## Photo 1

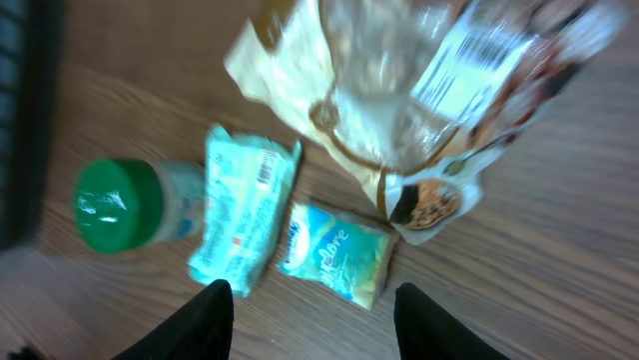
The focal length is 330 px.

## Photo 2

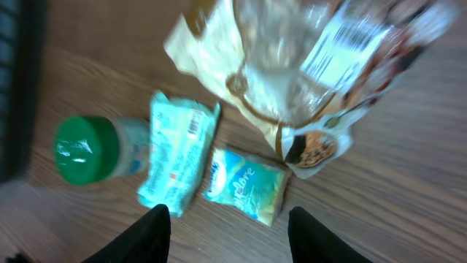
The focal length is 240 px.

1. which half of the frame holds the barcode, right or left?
Right.
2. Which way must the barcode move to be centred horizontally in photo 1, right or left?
Left.
